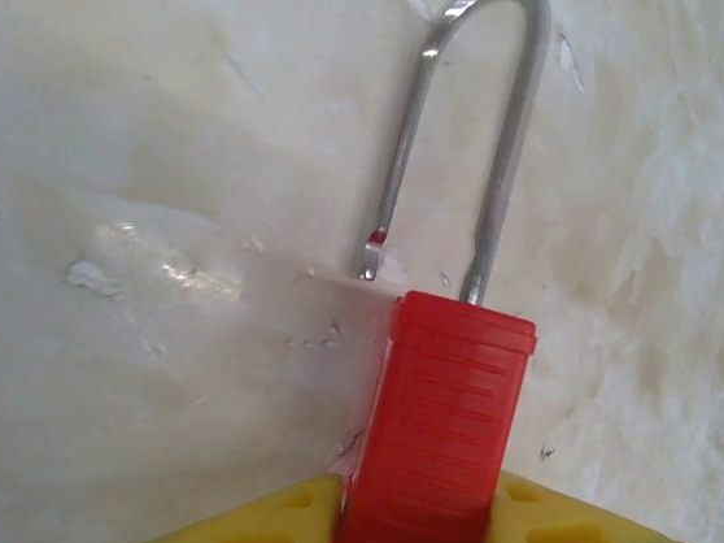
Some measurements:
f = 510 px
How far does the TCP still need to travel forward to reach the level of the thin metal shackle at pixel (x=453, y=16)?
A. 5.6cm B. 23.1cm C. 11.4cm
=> A
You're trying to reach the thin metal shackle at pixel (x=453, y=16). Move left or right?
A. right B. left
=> A
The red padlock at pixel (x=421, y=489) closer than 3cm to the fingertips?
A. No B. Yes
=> B
